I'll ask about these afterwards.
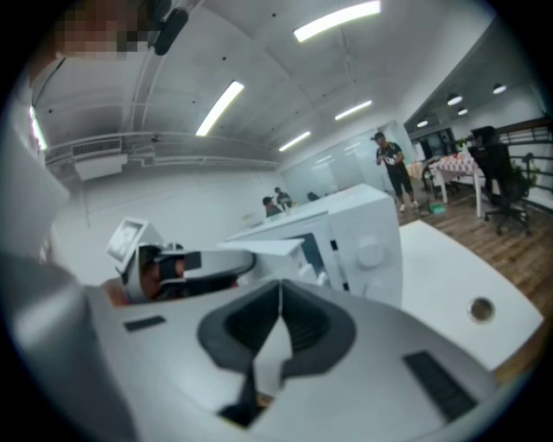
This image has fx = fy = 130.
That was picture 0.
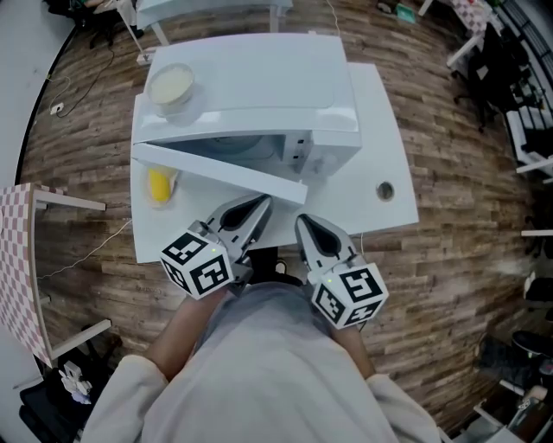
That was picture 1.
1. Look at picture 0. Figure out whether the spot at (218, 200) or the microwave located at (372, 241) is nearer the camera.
microwave located at (372, 241)
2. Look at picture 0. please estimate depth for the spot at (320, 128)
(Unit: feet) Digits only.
14.5
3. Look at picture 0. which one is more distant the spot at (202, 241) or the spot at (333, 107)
spot at (333, 107)
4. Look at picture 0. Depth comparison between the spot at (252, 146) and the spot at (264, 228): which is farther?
spot at (252, 146)
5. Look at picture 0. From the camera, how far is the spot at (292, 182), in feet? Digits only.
18.8
